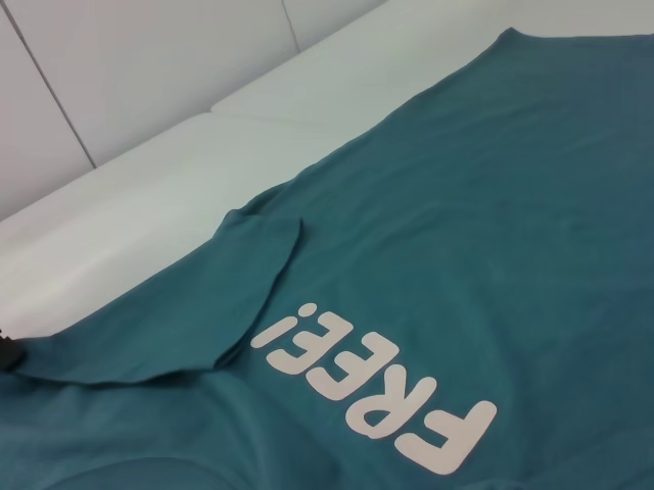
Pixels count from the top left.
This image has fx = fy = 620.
Q: How far off is the spot at pixel (x=594, y=448) from the shirt at (x=491, y=204)?
a: 23 centimeters
b: 41 centimeters
A: a
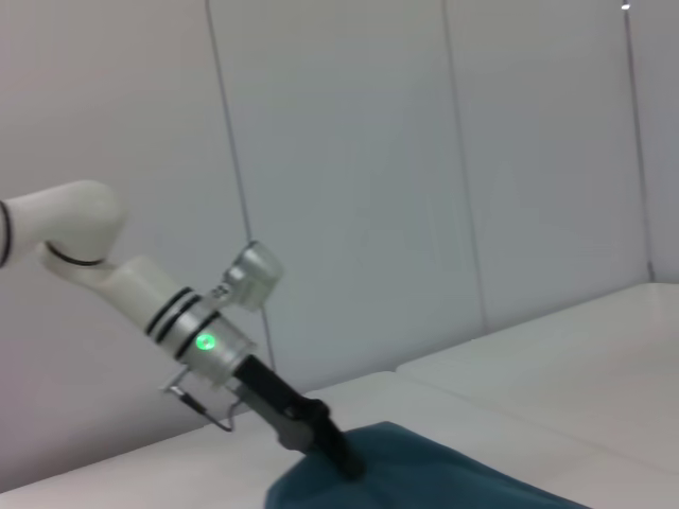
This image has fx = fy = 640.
Q: How far off is the spot at pixel (x=551, y=40) from the pale panelled wall at (x=424, y=159)?
a: 18 centimeters
b: 6 centimeters
c: 32 centimeters
d: 10 centimeters
A: c
